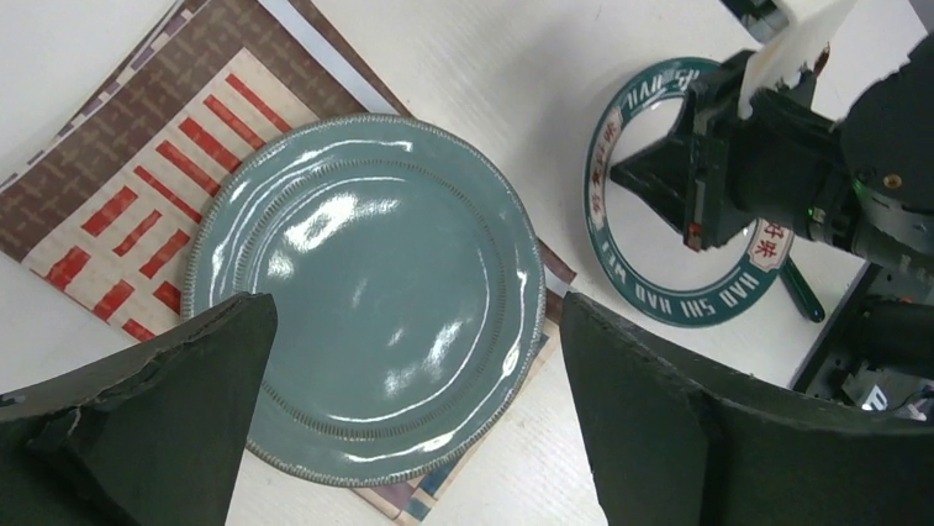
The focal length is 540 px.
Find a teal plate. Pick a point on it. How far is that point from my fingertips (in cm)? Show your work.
Where the fingertips would meet: at (415, 316), depth ~ 14.9 cm
Teal plate: at (369, 224), depth ~ 33.4 cm
Ahead = object depth - fingertip depth = 33.4 - 14.9 = 18.5 cm
Right of the fingertips ~ -3.0 cm
Down from the fingertips ~ -3.4 cm
Straight-line distance = sqrt(ahead**2 + right**2 + down**2) = sqrt(18.5**2 + (-3.0)**2 + (-3.4)**2) = 19.0 cm
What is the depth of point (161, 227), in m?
0.30
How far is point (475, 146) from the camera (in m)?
0.37
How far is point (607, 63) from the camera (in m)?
0.40
